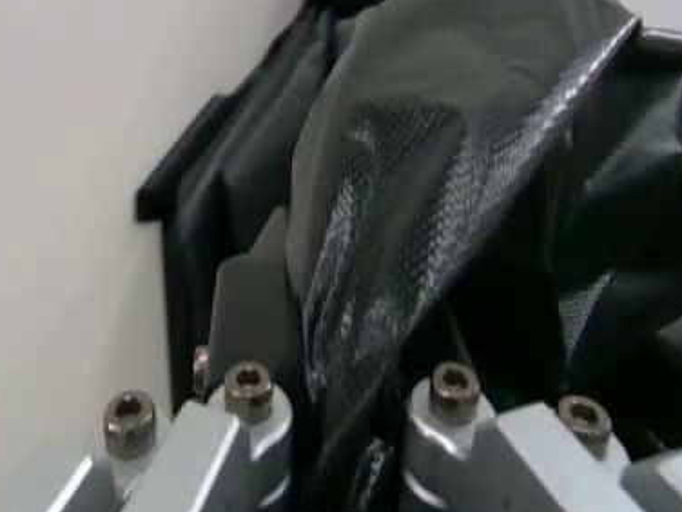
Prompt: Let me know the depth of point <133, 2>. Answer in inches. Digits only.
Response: 14.5

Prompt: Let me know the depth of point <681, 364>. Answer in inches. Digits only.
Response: 6.7

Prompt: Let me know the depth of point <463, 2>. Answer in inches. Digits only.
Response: 4.7

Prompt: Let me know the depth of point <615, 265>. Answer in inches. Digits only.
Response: 5.9

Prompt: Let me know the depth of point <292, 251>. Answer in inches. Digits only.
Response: 4.3

